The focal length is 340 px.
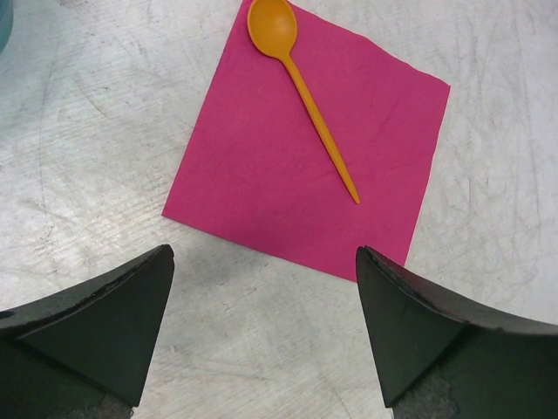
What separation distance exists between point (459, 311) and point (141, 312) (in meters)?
0.10

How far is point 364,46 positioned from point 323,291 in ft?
0.70

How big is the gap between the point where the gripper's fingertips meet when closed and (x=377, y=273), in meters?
0.05

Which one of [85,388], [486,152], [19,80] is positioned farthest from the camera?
[486,152]

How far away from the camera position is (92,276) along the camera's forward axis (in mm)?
234

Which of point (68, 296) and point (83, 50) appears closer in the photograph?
point (68, 296)

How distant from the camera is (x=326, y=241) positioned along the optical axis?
279 mm

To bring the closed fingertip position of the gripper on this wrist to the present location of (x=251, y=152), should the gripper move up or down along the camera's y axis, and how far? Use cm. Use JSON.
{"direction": "up", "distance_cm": 6.4}

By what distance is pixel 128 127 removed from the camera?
0.25 metres

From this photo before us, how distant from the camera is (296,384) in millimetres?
267

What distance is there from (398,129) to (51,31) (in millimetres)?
278

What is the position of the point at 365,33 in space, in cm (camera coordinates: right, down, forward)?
(7.8, -15.9, 30.1)

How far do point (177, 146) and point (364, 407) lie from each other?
0.842 feet

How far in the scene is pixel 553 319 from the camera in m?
0.34

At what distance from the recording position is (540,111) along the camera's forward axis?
34.7 cm

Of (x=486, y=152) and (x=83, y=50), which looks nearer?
(x=83, y=50)

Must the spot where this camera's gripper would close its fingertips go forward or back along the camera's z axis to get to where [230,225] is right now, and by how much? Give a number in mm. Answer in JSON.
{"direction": "forward", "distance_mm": 110}

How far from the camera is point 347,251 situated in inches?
11.14

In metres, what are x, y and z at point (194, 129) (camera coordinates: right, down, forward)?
(-0.062, -0.063, 0.257)

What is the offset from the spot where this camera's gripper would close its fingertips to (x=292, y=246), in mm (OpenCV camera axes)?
(17, 9, 122)

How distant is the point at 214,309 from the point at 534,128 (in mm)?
356

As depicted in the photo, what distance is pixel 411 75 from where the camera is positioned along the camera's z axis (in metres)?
0.31

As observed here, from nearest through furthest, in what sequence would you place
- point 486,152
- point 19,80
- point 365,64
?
point 19,80 → point 365,64 → point 486,152

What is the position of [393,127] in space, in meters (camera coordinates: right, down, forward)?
(0.102, -0.076, 0.300)

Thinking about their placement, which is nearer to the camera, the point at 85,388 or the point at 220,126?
the point at 85,388

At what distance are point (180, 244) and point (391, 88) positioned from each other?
224mm

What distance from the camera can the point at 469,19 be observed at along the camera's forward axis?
331mm
